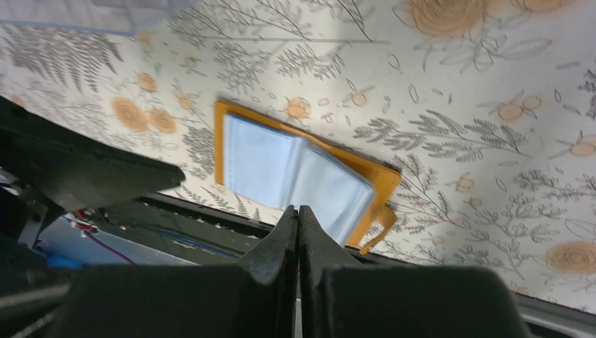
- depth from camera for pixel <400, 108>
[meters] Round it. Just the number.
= 0.20
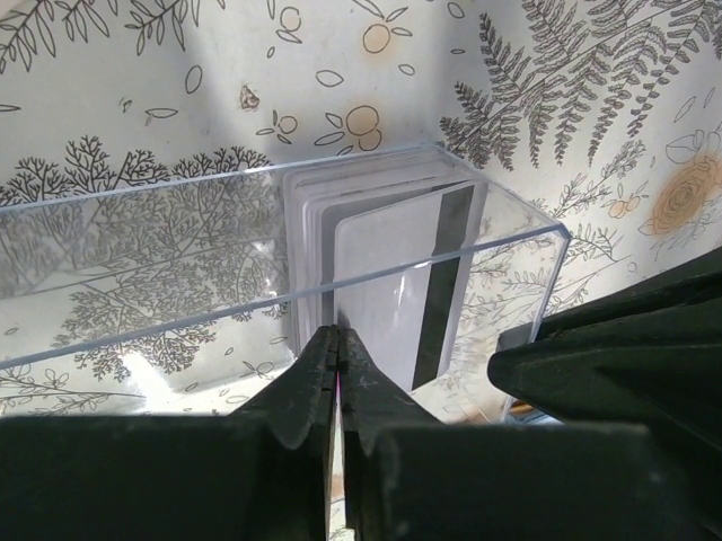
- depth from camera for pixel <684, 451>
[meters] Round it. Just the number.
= 0.13
